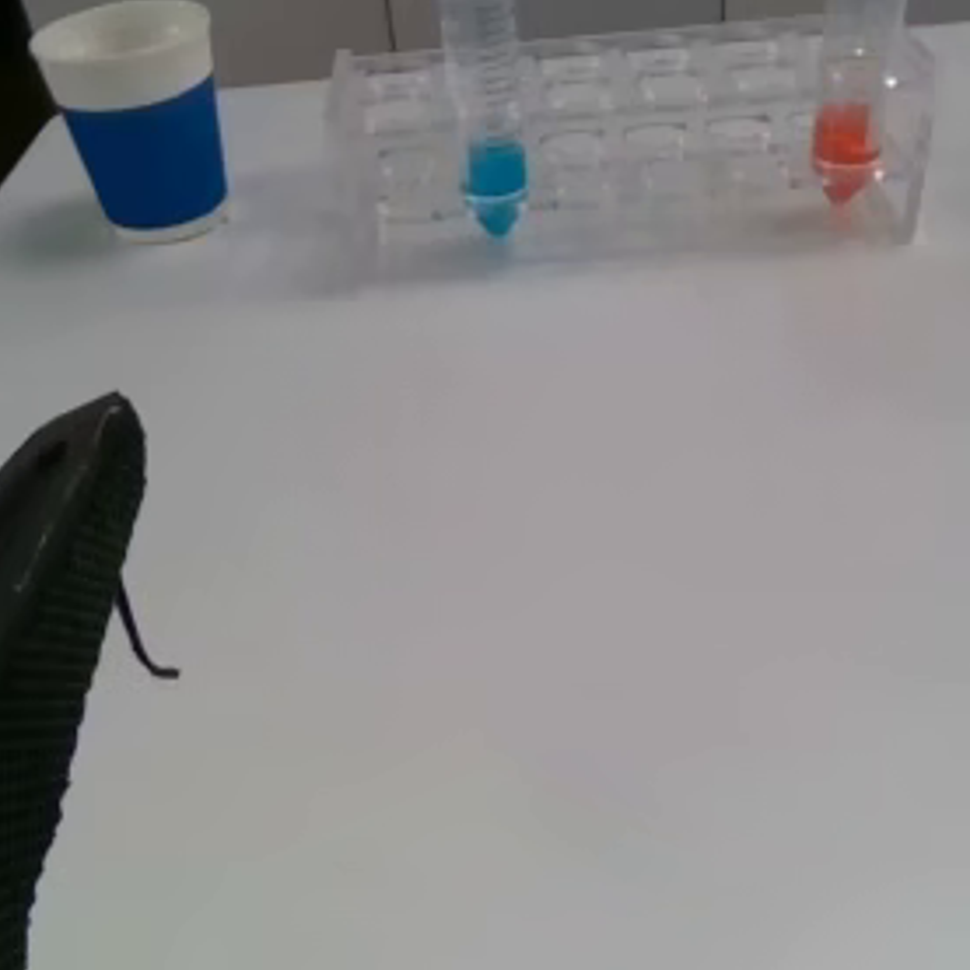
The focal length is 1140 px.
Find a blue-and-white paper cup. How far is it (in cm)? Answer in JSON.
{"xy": [124, 57], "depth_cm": 46.6}
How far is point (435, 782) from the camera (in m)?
0.29
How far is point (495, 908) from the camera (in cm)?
26.4
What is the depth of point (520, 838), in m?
0.28
